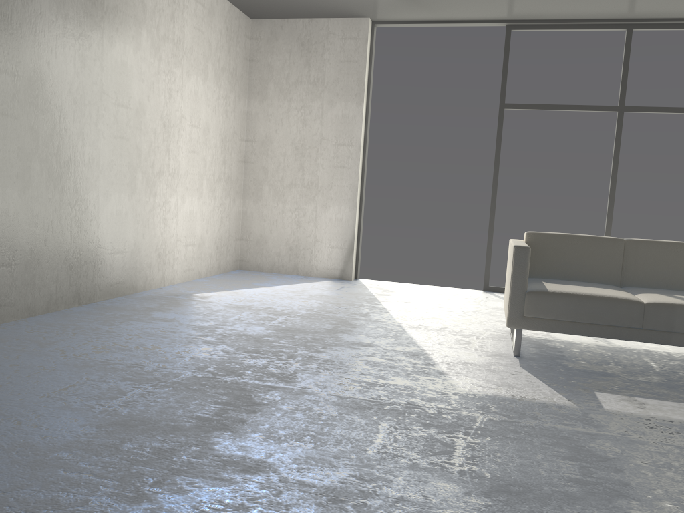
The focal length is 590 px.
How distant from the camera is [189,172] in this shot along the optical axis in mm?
4939

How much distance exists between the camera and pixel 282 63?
5.81 metres

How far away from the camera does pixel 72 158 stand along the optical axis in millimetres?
3563

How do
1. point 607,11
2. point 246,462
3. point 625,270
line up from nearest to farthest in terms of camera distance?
point 246,462
point 625,270
point 607,11

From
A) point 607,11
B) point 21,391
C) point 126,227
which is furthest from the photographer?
point 607,11

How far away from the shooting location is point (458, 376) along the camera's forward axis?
2.72 m

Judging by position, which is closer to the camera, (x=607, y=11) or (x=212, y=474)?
(x=212, y=474)

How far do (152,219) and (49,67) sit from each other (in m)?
1.40

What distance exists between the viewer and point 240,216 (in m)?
6.01

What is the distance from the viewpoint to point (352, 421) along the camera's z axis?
2.07 meters

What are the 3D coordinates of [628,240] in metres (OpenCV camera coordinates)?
(1.71, -0.09, 3.53)

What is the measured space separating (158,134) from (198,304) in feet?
4.46

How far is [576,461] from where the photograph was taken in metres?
1.86

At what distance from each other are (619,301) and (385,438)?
1.69 metres

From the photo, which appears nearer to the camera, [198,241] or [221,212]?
[198,241]

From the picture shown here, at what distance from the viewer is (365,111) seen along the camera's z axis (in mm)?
5724

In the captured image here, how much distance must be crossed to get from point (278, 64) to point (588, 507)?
5.13 metres

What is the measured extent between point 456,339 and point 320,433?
1.71 meters

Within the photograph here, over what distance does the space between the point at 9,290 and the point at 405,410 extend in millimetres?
2271

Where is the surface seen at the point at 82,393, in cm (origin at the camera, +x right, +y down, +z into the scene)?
(-95, 50, 218)

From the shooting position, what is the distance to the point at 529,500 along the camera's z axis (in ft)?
5.21

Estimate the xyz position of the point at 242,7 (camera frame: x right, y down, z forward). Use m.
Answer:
(-0.93, -2.32, 5.52)

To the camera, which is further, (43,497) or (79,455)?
(79,455)
